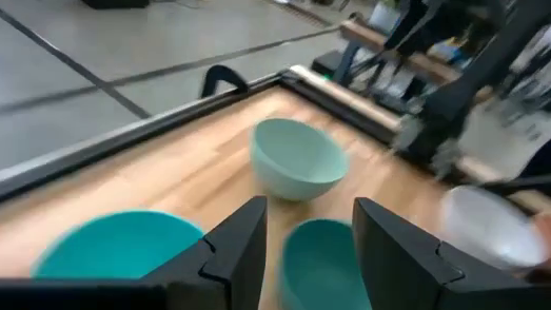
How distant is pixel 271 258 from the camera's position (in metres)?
0.419

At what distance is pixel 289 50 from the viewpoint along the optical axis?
12.909ft

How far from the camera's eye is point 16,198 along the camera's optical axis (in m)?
0.373

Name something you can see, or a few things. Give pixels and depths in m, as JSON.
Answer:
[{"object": "bright teal bowl", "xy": [119, 247], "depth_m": 0.314}]

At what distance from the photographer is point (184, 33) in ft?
10.889

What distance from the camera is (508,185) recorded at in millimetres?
661

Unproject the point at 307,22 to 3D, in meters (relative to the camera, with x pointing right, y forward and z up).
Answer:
(0.483, 5.161, 2.009)

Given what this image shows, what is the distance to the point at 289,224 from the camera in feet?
1.556

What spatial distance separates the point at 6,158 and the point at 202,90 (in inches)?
50.20

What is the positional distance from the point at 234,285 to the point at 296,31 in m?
4.950

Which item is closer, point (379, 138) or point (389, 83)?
point (379, 138)

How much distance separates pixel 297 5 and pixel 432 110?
546.6cm

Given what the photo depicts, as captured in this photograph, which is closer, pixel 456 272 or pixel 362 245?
pixel 456 272

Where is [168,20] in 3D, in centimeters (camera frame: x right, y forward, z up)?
(-108.0, 344.7, 135.2)

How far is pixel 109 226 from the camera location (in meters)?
0.305

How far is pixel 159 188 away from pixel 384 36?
5.516 feet

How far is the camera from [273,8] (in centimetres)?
514.5

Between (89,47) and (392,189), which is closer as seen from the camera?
(392,189)
